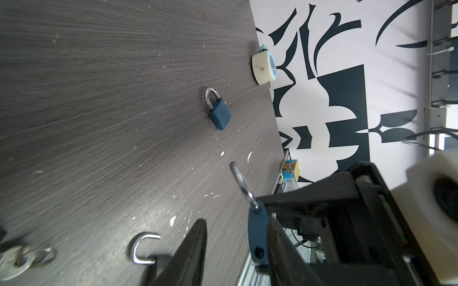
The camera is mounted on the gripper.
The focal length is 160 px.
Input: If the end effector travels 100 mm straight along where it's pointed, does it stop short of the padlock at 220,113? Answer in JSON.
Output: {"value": true}
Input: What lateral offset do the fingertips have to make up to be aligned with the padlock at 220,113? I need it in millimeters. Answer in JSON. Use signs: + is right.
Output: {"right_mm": -22}
